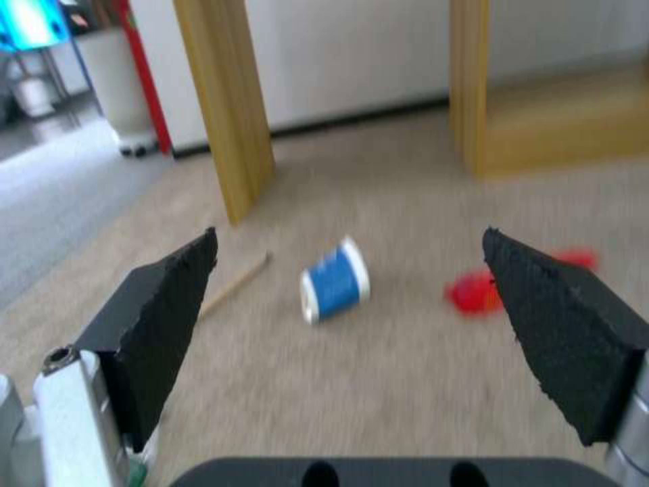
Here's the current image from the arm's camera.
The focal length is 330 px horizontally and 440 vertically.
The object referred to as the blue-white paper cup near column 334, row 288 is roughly 12.5 cm long.
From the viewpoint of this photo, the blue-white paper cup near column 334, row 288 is 57.4 cm away.
